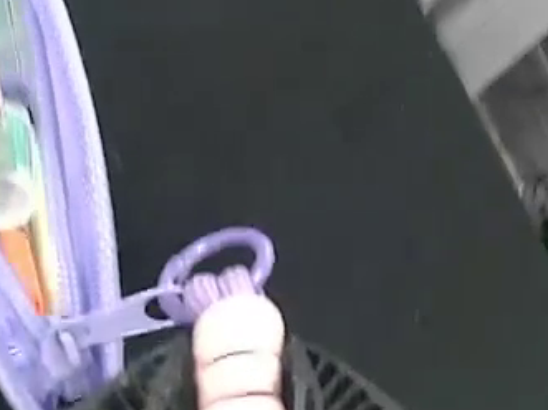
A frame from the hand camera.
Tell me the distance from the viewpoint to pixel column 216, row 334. 12.9cm.
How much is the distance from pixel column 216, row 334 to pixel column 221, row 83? 28.1cm.
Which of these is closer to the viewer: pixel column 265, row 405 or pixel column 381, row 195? Pixel column 265, row 405.
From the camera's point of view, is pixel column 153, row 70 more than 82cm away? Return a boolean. False
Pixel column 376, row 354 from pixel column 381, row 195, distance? 9.1cm.
